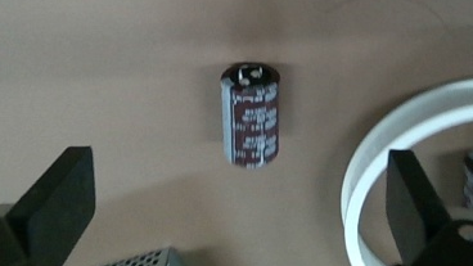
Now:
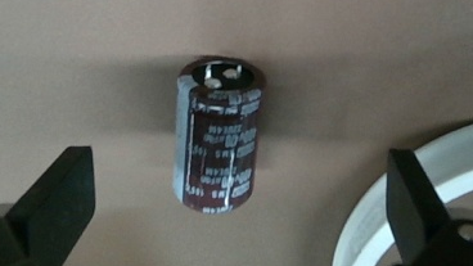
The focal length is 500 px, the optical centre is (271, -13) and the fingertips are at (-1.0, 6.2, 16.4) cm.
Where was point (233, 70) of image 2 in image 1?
[256, 71]
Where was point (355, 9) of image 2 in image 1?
[336, 22]
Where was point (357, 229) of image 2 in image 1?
[355, 170]
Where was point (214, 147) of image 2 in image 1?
[249, 123]
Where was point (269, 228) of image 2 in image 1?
[293, 175]
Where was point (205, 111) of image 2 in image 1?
[241, 101]
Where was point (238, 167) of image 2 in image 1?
[267, 135]
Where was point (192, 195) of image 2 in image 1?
[238, 157]
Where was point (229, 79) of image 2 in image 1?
[255, 77]
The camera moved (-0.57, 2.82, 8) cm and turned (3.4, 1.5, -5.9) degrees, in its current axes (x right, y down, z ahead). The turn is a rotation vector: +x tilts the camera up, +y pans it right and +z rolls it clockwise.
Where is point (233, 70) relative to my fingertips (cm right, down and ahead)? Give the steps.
In image 1: (256, 71)
Lens distortion: small
Without the rotation = (256, 71) rotated by (-3.4, -1.5, 5.9) degrees = (232, 99)
Parallax in y = 99 - 70 = 29 px
Pixels from centre = 99 - (-13) = 112 px
Depth = (focal length * move down - pixels from centre * move ahead) / parallax = (500 * 2.82 - 112 * 8) / 29 = (1410 - 896) / 29 = 514 / 29 = 17.7 cm
Right of the camera = (x - centre x) * depth / focal length = (233 - 271) * 17.7 / 500 = -1.3 cm
Down from the camera = (y - centre y) * depth / focal length = (70 - (-13)) * 17.7 / 500 = 2.9 cm
From the fingertips = (right, down, depth) - fingertips = (-1.3, 2.9, 17.7) - (-1.0, 6.2, 16.4) = (-0.3, -3.3, 1.3) cm
Between the fingers? no
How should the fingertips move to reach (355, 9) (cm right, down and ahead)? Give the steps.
In image 1: (336, 22)
Lens distortion: small
Without the rotation = (336, 22) rotated by (-3.4, -1.5, 5.9) degrees = (318, 58)
Parallax in y = 58 - 9 = 49 px
Pixels from centre = 58 - (-13) = 71 px
Depth = (focal length * move down - pixels from centre * move ahead) / parallax = (500 * 2.82 - 71 * 8) / 49 = (1410 - 568) / 49 = 842 / 49 = 17.2 cm
Right of the camera = (x - centre x) * depth / focal length = (355 - 271) * 17.2 / 500 = 2.9 cm
Down from the camera = (y - centre y) * depth / focal length = (9 - (-13)) * 17.2 / 500 = 0.8 cm
From the fingertips = (right, down, depth) - fingertips = (2.9, 0.8, 17.2) - (-1.0, 6.2, 16.4) = (3.9, -5.4, 0.8) cm
Between the fingers? no
